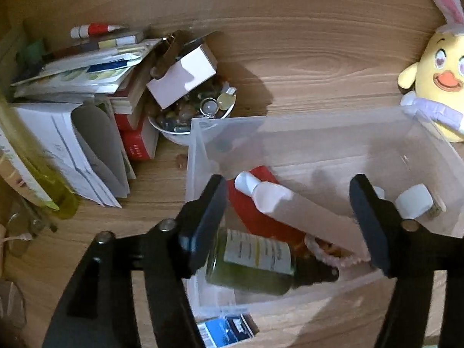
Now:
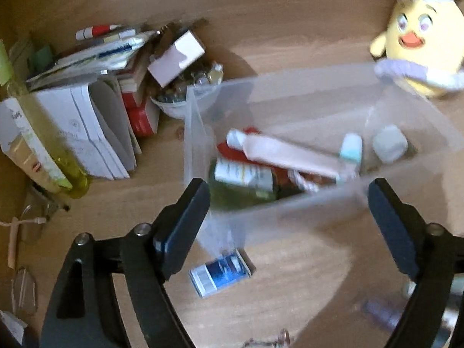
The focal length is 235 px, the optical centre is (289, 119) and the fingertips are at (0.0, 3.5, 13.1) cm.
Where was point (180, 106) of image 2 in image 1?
[182, 135]
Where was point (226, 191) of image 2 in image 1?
[231, 265]
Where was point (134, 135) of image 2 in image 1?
[128, 160]
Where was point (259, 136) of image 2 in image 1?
[273, 185]
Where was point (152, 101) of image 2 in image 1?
[151, 124]
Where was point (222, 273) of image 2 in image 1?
[223, 333]
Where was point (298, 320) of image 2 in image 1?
out of view
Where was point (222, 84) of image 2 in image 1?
[233, 118]
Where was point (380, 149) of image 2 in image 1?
[402, 207]
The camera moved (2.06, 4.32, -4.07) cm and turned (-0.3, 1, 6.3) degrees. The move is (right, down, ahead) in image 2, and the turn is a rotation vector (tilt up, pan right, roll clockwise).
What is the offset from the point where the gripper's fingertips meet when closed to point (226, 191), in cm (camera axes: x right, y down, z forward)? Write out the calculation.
Match in image 1: (231, 265)
Lens distortion: too large to triangulate
Depth by eye: about 15.6 cm
Right of the camera: about -4.4 cm
Down from the camera: about 5.1 cm
Offset = (right, down, depth) - fingertips = (-4.4, 5.1, 15.6) - (0.0, 3.5, 13.1) = (-4.4, 1.6, 2.5) cm
Is that point where the fingertips would close? no
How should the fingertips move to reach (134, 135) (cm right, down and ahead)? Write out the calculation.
Match in image 1: (128, 160)
Lens distortion: too large to triangulate
Depth by eye: about 25.4 cm
Right of the camera: about -19.9 cm
Down from the camera: about 2.1 cm
Offset = (right, down, depth) - fingertips = (-19.9, 2.1, 25.4) - (0.0, 3.5, 13.1) = (-19.9, -1.4, 12.3) cm
Is that point where the fingertips would close? no
